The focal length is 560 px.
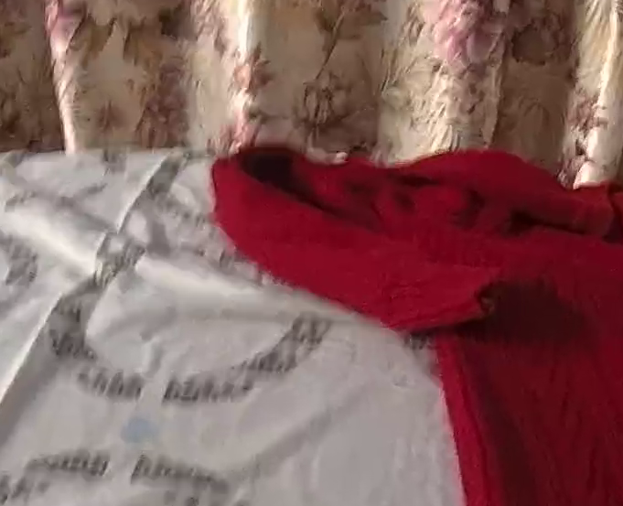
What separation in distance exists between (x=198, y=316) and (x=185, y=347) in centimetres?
2.8

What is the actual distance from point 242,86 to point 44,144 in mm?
357

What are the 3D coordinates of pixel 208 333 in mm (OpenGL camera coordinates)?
(-57, -44, -304)

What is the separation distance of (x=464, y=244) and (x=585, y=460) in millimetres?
174

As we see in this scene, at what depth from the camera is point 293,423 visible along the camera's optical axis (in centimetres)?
25.1

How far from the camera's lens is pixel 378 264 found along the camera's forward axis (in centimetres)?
32.4

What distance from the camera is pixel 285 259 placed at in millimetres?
345

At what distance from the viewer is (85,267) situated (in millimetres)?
357

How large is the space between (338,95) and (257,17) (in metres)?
0.159

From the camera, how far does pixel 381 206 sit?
1.363ft

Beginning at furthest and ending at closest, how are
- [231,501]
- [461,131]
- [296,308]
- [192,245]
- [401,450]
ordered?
[461,131]
[192,245]
[296,308]
[401,450]
[231,501]

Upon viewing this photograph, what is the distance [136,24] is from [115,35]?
0.106 ft

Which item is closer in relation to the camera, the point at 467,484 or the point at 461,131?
the point at 467,484

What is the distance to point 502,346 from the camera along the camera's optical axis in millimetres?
291

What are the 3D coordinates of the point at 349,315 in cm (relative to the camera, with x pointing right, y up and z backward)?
(2.3, -3.6, -32.6)

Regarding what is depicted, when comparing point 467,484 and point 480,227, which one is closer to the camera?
point 467,484

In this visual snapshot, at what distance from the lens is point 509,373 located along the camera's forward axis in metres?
0.274

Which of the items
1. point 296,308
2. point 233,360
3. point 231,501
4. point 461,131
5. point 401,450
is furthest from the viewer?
point 461,131

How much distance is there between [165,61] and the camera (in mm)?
726

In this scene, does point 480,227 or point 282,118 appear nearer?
point 480,227

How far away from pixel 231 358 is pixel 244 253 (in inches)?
3.78

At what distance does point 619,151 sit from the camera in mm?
626

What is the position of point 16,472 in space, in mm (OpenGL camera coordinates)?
(-128, -94, -208)
